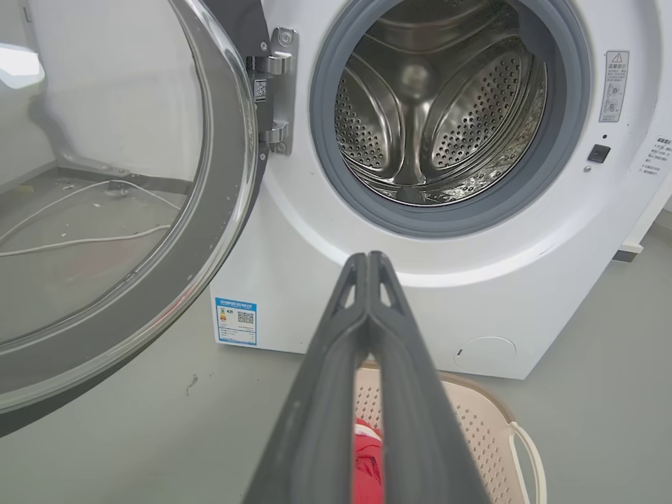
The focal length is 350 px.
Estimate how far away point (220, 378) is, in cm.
60.7
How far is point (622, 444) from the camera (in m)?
0.636
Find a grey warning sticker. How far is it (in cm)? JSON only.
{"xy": [614, 85], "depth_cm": 39.7}
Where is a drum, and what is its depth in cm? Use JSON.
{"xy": [432, 112], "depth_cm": 78.6}
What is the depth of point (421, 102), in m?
0.775
